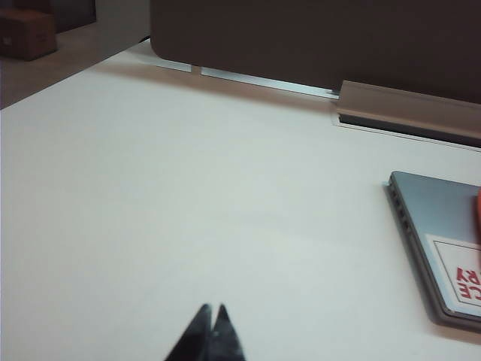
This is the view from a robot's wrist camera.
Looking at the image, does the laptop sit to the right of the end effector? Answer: Yes
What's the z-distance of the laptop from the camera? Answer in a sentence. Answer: That's 15.7in.
